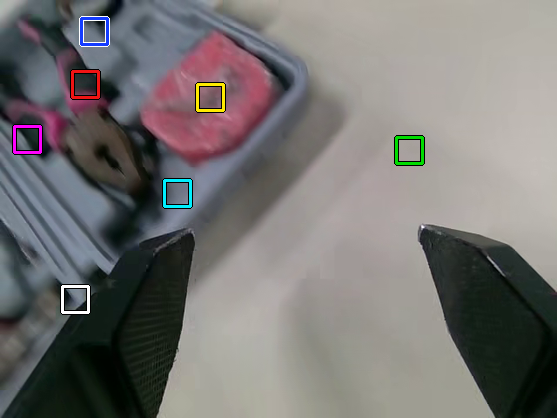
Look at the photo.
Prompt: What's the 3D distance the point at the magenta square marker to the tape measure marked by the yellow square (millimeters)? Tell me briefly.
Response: Estimated: 113 millimetres.

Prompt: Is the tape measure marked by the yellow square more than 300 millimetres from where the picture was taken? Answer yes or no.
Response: no

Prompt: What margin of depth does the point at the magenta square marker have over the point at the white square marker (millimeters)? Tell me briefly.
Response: It's 43 millimetres farther away.

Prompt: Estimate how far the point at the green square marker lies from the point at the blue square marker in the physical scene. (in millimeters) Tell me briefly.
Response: Roughly 200 millimetres.

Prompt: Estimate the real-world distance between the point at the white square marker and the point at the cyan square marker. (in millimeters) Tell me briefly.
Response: 60 millimetres

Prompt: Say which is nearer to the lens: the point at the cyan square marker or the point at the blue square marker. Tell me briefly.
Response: The nearer one is the point at the cyan square marker.

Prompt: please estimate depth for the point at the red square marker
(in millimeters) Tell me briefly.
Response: Approximately 181 millimetres.

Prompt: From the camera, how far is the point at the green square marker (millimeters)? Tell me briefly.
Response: The point at the green square marker sits about 136 millimetres away.

